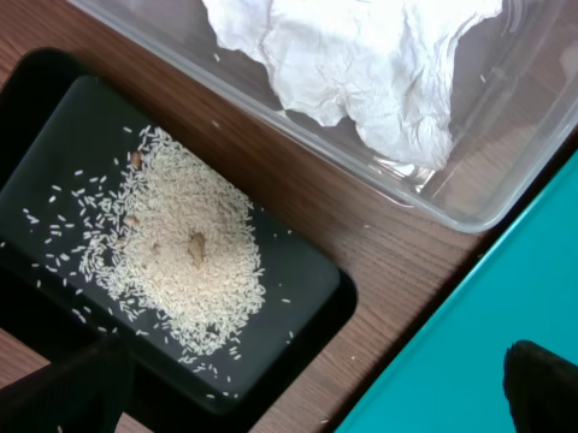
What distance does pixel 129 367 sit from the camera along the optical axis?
98 millimetres

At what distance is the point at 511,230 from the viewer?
281 mm

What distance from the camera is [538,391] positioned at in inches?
3.03

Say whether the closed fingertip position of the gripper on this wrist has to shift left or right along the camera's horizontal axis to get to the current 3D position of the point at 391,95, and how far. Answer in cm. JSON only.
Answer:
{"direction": "right", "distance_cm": 6.4}

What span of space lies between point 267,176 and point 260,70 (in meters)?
0.076

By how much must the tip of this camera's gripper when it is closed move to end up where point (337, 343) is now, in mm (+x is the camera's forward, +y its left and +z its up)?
(221, -33, -69)

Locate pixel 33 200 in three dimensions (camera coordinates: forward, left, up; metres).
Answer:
(0.313, 0.195, 0.012)

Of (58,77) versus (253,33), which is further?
(58,77)

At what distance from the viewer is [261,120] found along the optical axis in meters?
0.291

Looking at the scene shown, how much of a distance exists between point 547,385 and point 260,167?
0.245m

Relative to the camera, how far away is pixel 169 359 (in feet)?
1.077

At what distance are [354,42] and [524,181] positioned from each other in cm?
15.1

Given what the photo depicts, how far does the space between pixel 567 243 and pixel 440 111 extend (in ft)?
0.488

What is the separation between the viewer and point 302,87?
0.268 metres

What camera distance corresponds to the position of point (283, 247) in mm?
304

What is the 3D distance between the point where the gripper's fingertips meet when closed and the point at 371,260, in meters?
0.214

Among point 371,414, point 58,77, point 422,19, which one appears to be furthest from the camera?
point 371,414

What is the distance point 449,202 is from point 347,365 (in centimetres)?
15.5

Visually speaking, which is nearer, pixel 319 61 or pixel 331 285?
pixel 319 61

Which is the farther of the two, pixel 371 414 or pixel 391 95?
pixel 371 414

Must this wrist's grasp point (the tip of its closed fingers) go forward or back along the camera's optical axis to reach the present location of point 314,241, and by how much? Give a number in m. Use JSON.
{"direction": "forward", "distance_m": 0.208}

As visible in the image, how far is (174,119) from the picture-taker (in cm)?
29.7

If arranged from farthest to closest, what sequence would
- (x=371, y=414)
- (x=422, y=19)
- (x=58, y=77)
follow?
1. (x=371, y=414)
2. (x=58, y=77)
3. (x=422, y=19)

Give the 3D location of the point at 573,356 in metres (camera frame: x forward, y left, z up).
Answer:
(0.300, -0.234, -0.116)

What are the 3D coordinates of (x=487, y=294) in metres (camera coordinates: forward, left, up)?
(0.297, -0.157, -0.062)

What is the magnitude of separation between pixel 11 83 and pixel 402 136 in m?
0.259

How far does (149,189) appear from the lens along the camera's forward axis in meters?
0.304
